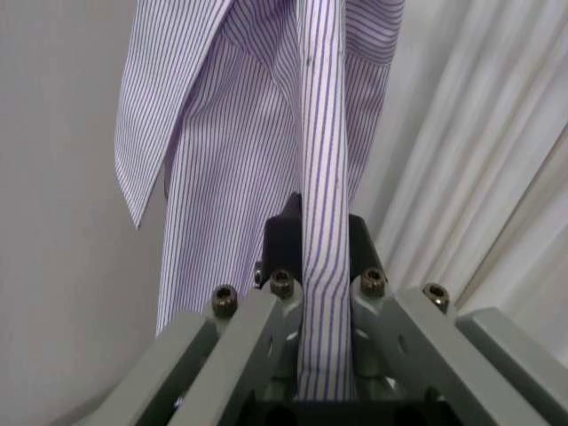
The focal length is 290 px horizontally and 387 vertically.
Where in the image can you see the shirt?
(257, 133)

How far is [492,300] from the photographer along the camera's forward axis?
0.476 m
